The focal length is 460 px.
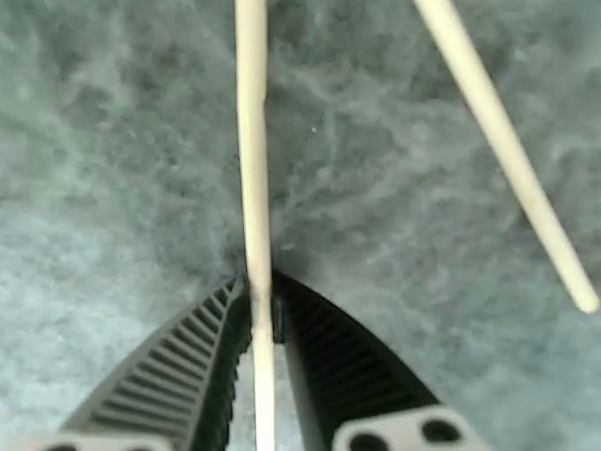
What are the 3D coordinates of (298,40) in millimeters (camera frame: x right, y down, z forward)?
(0, -39, 98)

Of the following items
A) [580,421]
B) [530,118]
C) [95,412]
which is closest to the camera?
[95,412]

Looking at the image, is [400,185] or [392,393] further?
[400,185]

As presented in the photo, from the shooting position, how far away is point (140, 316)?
12.9 centimetres

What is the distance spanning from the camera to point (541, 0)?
9.6 centimetres

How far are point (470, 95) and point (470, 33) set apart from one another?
0.013m

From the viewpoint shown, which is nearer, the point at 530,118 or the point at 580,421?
the point at 530,118

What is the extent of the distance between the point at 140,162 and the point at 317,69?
0.046 m

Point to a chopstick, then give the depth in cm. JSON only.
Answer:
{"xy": [250, 134], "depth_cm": 10.6}

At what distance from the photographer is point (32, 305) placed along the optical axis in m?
0.124

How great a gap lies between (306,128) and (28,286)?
0.083 metres

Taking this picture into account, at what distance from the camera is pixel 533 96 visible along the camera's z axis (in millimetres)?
106

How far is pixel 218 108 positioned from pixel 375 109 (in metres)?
0.035

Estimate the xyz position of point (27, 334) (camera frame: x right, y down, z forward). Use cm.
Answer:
(-7.5, 3.0, 12.8)

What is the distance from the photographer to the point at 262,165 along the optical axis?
110 millimetres

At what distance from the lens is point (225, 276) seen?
125mm

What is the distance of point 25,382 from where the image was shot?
0.446ft

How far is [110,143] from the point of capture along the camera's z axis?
0.350 ft
